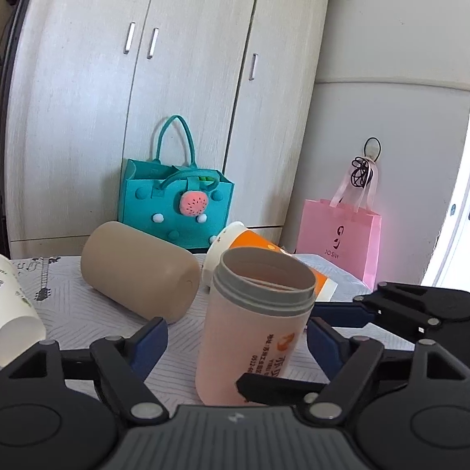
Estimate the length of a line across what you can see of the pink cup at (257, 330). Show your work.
True size: about 5.5 cm
Edge pixels: (205, 321), (298, 338)
Apparent size = sqrt((298 - 205)^2 + (338 - 321)^2) = 95 px
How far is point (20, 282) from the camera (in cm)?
27.8
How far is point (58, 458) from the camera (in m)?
0.04
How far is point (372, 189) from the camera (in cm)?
89.2
